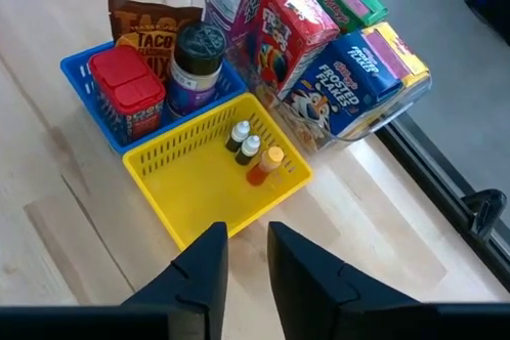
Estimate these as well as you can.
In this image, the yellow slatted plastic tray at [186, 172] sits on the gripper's left.
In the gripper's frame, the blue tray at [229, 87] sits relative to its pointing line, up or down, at 0.025 metres up.
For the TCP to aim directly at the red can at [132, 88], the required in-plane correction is 0.089 metres to the left and 0.030 metres up.
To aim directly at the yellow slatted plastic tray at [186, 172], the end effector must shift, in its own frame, down.
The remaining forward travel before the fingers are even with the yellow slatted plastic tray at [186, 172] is 0.245 metres.
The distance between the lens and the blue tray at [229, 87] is 0.357 metres.
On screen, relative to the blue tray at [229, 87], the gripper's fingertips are lower.
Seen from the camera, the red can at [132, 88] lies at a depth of 0.288 metres.
